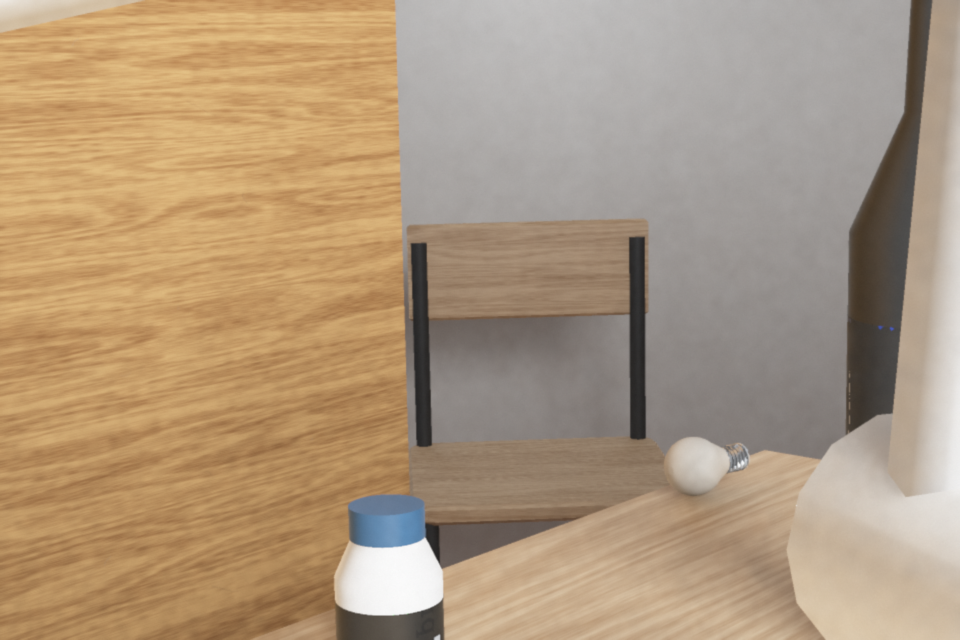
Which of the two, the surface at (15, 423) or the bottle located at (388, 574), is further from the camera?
The surface at (15, 423).
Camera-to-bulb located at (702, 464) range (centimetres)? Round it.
97cm.
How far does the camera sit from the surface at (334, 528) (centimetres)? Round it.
128cm.
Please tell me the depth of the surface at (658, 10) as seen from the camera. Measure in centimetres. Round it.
342cm.
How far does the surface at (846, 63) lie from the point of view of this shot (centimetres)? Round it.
346cm.
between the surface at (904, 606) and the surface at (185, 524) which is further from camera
The surface at (185, 524).
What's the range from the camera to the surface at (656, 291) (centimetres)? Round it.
352cm.
